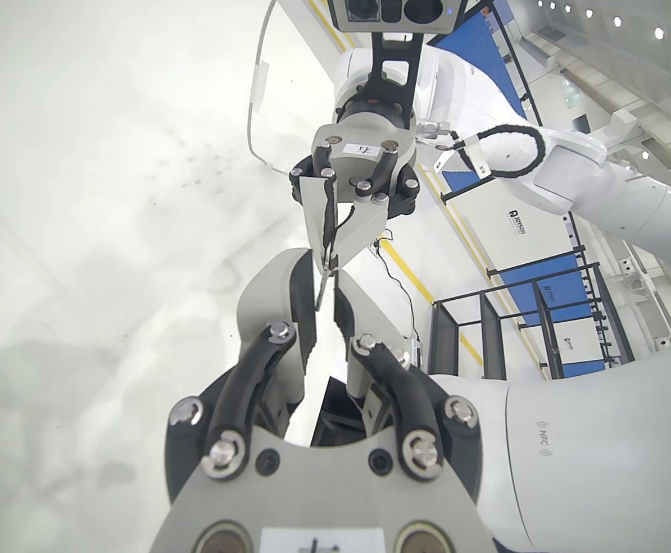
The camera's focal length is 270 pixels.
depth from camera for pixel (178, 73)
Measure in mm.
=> 273 mm
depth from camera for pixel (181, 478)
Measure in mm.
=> 60 mm
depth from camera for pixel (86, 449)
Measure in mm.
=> 158 mm
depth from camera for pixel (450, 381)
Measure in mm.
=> 452 mm
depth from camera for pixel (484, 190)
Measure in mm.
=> 3329 mm
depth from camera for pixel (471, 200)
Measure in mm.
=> 3458 mm
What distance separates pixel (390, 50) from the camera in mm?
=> 176 mm
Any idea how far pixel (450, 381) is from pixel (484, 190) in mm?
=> 3550 mm
